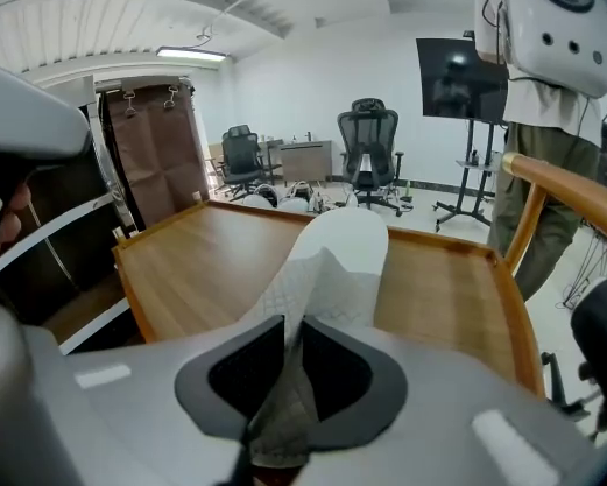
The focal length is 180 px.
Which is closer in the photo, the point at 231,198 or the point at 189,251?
the point at 189,251

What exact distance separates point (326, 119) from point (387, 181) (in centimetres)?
182.6

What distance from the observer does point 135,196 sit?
14.28 inches

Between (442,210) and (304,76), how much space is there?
2.922 m

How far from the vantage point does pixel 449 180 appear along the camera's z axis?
2135 mm

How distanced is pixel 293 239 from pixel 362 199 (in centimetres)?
175.4

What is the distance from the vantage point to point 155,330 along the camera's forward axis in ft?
0.476

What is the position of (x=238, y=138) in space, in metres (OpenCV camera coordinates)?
(-0.980, -1.590, 2.298)

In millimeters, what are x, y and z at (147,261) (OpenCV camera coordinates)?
(-275, 38, 246)

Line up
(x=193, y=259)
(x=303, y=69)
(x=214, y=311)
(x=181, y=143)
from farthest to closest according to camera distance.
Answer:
(x=303, y=69), (x=181, y=143), (x=193, y=259), (x=214, y=311)

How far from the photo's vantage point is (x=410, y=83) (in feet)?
5.624

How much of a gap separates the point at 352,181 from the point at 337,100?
1.810m

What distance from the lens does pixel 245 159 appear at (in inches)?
92.28

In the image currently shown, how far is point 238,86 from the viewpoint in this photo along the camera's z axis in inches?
106.65

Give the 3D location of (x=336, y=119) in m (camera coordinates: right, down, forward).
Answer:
(0.554, -1.982, 2.448)

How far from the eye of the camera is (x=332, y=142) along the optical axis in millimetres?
2669

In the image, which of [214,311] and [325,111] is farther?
[325,111]

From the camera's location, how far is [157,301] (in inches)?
6.99

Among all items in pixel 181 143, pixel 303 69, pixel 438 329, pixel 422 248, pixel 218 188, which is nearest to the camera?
pixel 438 329

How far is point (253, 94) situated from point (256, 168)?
1.883 m

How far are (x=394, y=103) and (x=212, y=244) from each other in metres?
3.013

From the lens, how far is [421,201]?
6.695 ft

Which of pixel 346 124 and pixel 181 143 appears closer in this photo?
pixel 181 143
